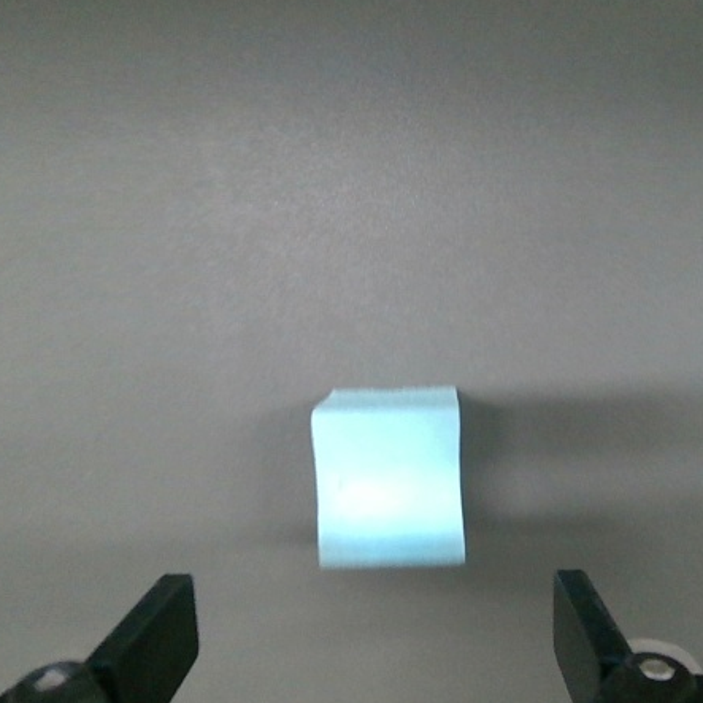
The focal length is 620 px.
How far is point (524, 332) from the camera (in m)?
0.288
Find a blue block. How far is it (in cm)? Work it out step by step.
Pixel: (384, 443)
Edge pixels: (316, 480), (459, 475)
Span in the image = √((459 - 316)² + (480 - 475)²) = 143 px
Actual span ≈ 5.5 cm
Depth = focal length · actual span / span in the image = 620 · 5.5 / 143 = 23.8 cm
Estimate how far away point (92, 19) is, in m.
0.279
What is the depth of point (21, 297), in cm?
29.1
